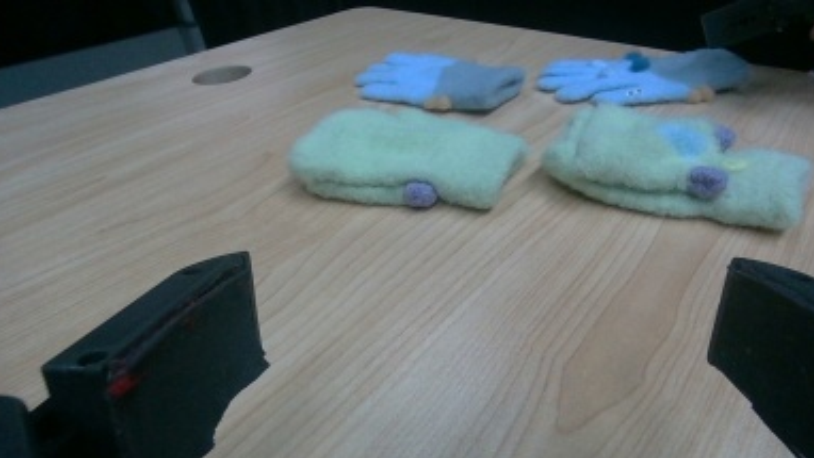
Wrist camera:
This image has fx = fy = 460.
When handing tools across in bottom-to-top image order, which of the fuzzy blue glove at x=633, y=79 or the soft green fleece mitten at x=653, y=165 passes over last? the fuzzy blue glove
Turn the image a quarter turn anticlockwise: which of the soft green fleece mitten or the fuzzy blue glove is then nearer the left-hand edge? the fuzzy blue glove
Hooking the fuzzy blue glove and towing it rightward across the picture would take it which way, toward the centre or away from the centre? away from the centre
